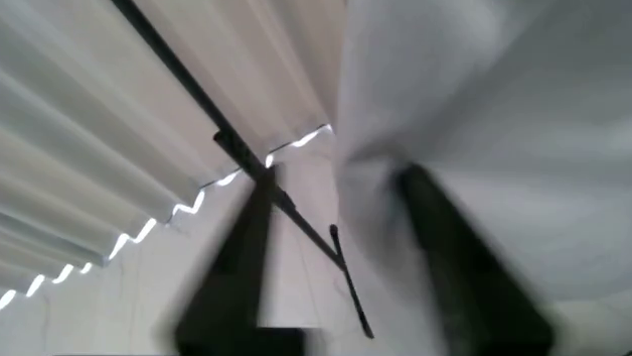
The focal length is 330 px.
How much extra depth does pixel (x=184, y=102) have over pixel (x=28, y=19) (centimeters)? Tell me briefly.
Roughly 30.7 cm farther from the camera.

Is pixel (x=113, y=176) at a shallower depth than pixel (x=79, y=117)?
nope

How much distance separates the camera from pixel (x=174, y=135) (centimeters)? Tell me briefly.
It's roughly 128.2 cm from the lens.

